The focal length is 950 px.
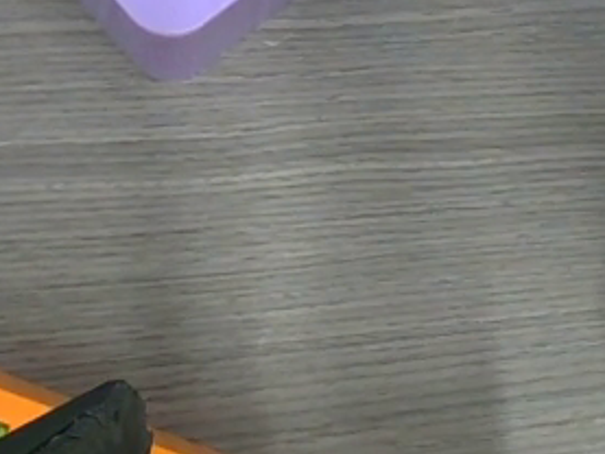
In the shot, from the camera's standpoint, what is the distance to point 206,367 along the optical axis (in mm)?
222

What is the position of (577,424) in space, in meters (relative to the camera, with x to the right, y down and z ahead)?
(0.070, 0.050, 0.231)

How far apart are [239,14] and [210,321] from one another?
0.069 m

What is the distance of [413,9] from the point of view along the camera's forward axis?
0.789ft

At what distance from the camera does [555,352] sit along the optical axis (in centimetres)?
23.3

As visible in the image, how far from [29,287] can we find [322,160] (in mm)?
72

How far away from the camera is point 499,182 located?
237mm

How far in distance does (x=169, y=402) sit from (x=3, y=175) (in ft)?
0.204

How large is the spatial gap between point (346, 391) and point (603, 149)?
93mm

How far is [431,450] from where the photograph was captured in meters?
0.226

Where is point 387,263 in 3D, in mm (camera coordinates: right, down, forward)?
(21, 9, 231)

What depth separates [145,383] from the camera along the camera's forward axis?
0.722 ft

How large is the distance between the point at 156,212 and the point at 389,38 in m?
0.072

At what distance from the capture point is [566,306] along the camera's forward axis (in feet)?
0.772

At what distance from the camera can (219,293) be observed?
22.5 cm

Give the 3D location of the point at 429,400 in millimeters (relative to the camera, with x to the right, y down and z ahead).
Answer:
(31, 43, 227)

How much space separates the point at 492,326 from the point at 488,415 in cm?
2.2

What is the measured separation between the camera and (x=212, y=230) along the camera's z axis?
227mm
